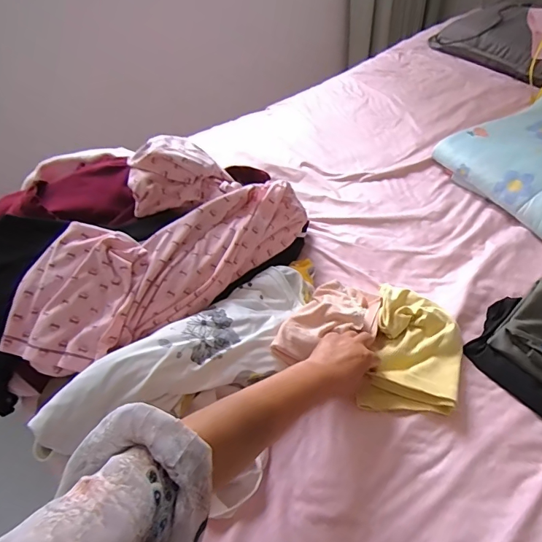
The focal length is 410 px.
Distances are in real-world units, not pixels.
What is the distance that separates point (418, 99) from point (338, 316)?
88.6 centimetres

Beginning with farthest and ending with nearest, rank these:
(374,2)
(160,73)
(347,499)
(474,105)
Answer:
1. (374,2)
2. (160,73)
3. (474,105)
4. (347,499)

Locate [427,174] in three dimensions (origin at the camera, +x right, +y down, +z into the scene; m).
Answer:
(0.373, -0.227, 0.956)

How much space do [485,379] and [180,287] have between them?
477 millimetres

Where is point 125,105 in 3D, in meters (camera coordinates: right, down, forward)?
(-0.477, -0.544, 1.437)

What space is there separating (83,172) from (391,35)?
62.94 inches

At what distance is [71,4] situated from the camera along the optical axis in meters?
1.049

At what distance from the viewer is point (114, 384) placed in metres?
0.529

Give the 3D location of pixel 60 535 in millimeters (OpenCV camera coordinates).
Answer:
(-133, 168, 259)

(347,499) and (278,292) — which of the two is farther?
(278,292)

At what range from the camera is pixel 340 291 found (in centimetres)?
69.9

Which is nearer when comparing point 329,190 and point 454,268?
point 454,268

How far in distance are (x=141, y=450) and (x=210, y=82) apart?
62.06 inches

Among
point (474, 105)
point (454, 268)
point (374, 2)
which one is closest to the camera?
point (454, 268)

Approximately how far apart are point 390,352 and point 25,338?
527 mm

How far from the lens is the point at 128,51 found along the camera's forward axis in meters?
1.330

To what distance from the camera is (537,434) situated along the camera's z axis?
0.527m

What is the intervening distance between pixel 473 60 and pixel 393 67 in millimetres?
275

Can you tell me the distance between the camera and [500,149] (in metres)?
0.859

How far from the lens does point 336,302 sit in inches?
25.85

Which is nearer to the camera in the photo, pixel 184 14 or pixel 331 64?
pixel 184 14

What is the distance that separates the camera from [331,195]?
0.914m

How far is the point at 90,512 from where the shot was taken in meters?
0.282
